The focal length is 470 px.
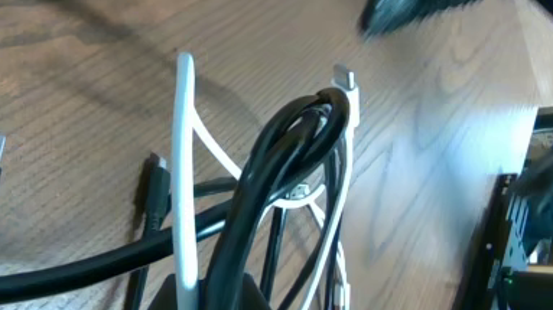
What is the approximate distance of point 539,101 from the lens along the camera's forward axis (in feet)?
3.110

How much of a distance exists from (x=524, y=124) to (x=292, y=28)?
659 millimetres

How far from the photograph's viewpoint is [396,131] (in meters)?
0.434

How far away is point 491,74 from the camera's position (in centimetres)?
70.8

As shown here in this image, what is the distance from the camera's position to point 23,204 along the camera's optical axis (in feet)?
0.546

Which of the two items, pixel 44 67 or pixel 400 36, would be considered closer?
pixel 44 67

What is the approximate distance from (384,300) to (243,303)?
1.101ft

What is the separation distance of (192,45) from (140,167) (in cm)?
7.5

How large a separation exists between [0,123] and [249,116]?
0.470ft

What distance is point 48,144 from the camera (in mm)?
176

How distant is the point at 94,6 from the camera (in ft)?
0.649

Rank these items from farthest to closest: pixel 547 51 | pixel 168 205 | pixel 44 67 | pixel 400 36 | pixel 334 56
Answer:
pixel 547 51, pixel 400 36, pixel 334 56, pixel 168 205, pixel 44 67

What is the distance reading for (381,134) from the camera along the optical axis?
412mm

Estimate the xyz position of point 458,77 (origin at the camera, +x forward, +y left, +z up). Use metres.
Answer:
(0.590, -0.214, 0.094)

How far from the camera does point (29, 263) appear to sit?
0.167 m

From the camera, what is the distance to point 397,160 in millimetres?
431

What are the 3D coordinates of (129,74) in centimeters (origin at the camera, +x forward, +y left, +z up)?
(21.0, 6.9, 3.8)

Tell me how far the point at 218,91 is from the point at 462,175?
0.395 meters

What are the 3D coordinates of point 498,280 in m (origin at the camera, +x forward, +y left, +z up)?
(0.527, -0.228, -0.130)

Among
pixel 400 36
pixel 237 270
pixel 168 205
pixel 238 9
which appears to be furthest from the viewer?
pixel 400 36

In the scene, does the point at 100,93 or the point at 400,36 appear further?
the point at 400,36

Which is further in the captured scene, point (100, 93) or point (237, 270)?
point (100, 93)

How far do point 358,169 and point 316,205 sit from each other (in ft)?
0.221
